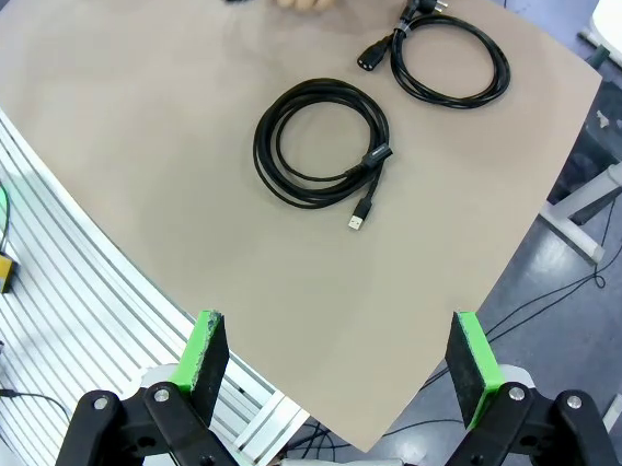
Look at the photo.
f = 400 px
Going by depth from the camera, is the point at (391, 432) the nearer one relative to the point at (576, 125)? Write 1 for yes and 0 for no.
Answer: 0
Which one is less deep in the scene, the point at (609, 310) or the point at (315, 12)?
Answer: The point at (315, 12)
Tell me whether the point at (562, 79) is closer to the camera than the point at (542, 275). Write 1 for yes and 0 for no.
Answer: 1
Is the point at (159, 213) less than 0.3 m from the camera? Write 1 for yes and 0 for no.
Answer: 0
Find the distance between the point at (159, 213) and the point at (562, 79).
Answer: 0.559 m
